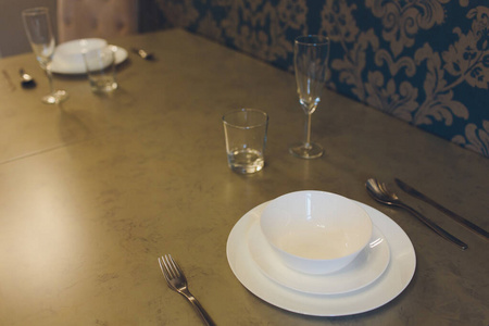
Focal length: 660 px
[request] What is the Euclidean distance between the white bowl at (315,230) and the bowl rim at (314,259)?
[reply] 3.5 in.
[request] Tell me how long the bowl rim at (314,259) is, end to end.
[reply] 5.7 in.
[request] Need the wine glass in background at (310,86)'s length.
[reply] 8.3 in.
[request] what is distance between the wine glass in background at (310,86) and the white dinner plate at (324,301)
[reply] 17.0 in.
